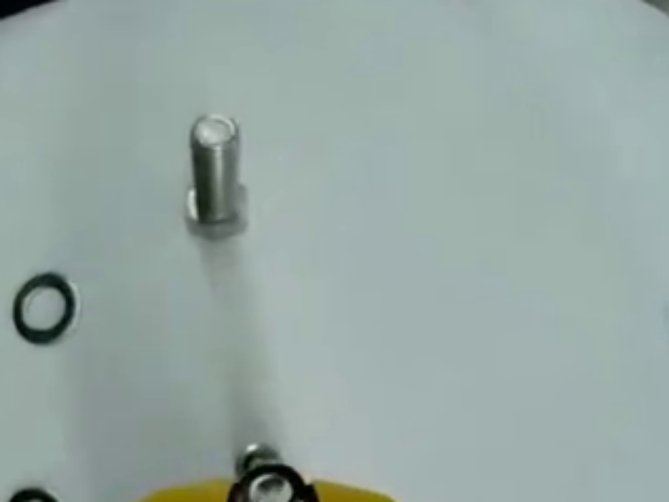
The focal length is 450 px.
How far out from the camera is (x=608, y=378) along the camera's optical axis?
0.775 feet

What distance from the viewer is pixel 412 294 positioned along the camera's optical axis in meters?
0.224

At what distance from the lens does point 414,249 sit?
234 mm

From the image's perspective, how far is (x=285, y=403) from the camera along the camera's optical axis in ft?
0.615

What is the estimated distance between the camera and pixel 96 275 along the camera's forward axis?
18.9cm

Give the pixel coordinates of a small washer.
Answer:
[264, 494]

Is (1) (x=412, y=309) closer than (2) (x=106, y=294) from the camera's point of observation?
No

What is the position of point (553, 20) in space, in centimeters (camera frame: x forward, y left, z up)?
(39.8, -24.7, 25.0)

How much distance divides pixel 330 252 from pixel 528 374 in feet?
0.417

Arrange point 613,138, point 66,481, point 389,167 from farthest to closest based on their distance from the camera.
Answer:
point 613,138
point 389,167
point 66,481

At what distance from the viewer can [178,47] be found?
0.849 ft

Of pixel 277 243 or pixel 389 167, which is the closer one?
pixel 277 243

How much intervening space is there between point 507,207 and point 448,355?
105 mm

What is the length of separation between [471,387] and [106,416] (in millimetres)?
174

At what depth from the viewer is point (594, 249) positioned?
27.2cm

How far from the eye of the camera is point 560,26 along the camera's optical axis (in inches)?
15.57

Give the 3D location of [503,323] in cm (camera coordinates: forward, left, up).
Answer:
(23.0, -9.3, -3.7)

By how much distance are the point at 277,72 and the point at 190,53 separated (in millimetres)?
57
